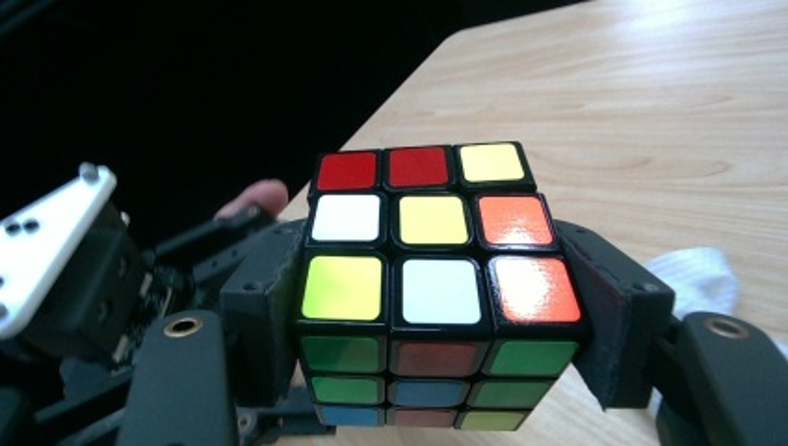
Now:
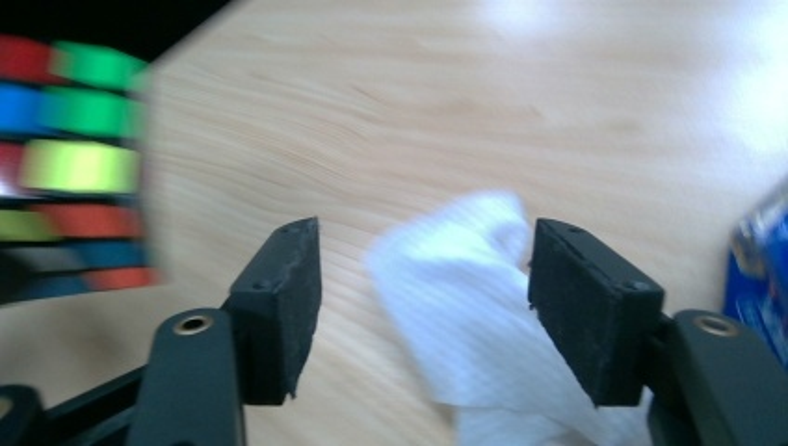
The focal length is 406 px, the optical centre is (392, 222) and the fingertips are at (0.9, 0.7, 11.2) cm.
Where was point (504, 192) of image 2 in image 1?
[705, 244]
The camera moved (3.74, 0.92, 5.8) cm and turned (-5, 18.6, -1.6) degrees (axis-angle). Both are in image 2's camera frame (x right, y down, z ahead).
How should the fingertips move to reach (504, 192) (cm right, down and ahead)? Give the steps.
Match in image 1: (705, 244)
Lens distortion: small, but the point shifts too little to triangulate reliably
Depth by eye ≈ 19.5 cm
Right of the camera = (x − centre x) × depth / focal length = (504 − 392) × 19.5 / 406 = 5.4 cm
Down from the camera = (y − centre y) × depth / focal length = (192 − 222) × 19.5 / 406 = -1.4 cm
Offset = (right, down, depth) − fingertips = (5.4, -1.4, 19.5) − (0.9, 0.7, 11.2) = (4.5, -2.1, 8.3) cm
Would closing now pinch that exact spot? no
